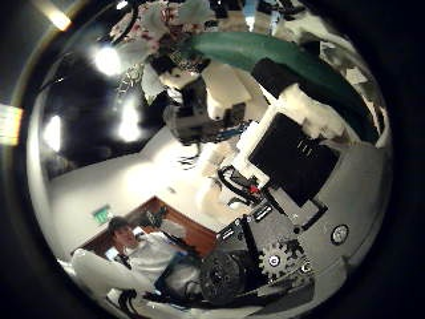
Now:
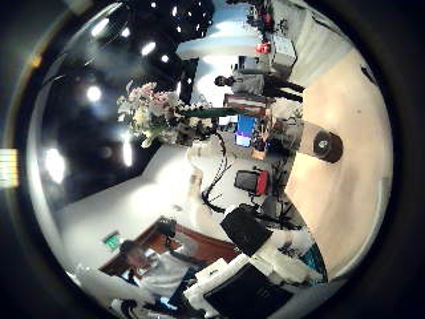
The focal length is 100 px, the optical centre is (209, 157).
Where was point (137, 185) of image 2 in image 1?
[134, 162]
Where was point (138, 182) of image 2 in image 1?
[136, 159]
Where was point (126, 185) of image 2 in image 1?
[123, 160]
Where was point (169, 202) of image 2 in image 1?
[164, 183]
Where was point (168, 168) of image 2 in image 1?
[167, 149]
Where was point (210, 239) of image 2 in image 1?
[199, 226]
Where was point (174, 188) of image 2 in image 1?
[171, 170]
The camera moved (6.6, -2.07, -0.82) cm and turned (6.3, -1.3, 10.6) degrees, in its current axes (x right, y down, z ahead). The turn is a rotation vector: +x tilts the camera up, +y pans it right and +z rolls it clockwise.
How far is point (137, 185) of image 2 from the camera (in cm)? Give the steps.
Match in image 1: (134, 162)
Lens distortion: too large to triangulate
Depth ≈ 192.7 cm
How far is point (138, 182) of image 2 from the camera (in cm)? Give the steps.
Match in image 1: (136, 159)
Lens distortion: too large to triangulate
Depth ≈ 202.0 cm
